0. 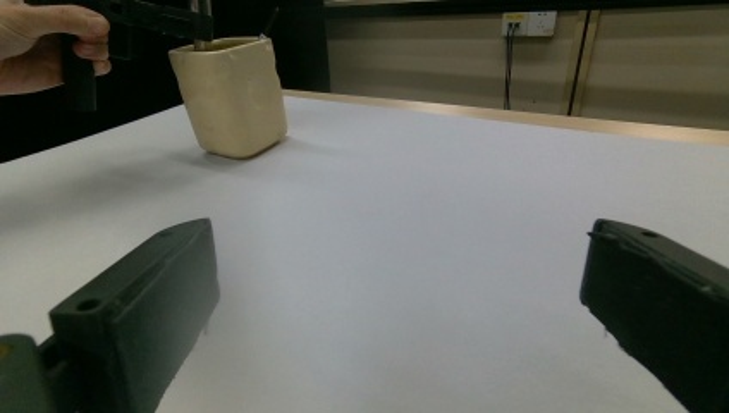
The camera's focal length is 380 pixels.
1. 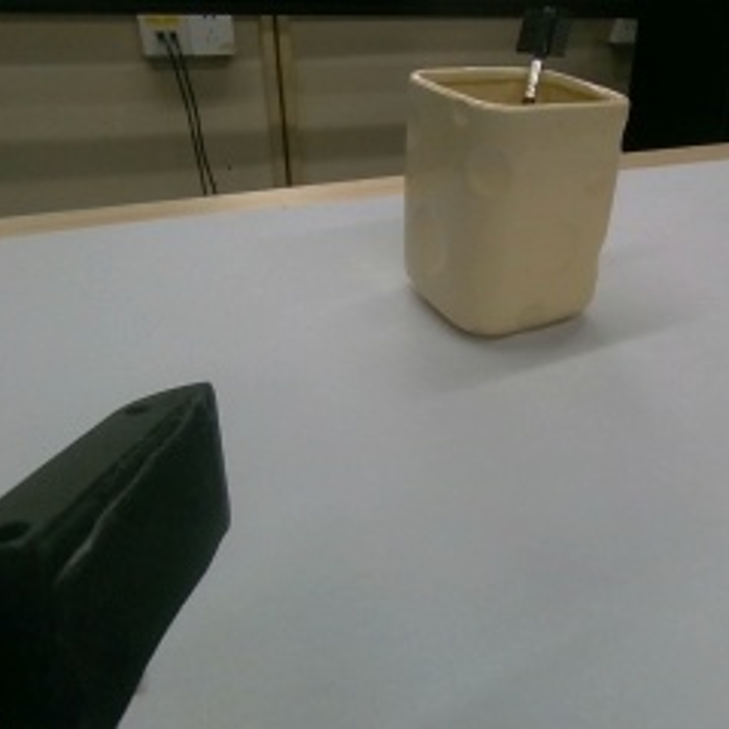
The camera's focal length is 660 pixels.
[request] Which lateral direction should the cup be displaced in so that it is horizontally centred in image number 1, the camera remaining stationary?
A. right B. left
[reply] B. left
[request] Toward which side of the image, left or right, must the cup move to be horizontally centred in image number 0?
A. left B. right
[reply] B. right
